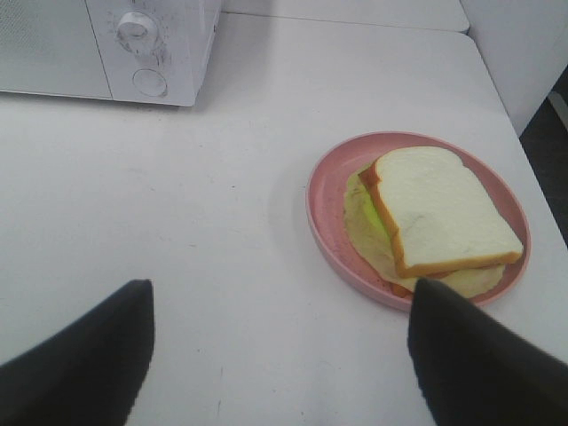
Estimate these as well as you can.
Q1. Quick one: is the sandwich under 6 centimeters wide? Return a boolean.
A1. False

Q2. How far does the camera sit from the pink plate?
A2. 47.9 centimeters.

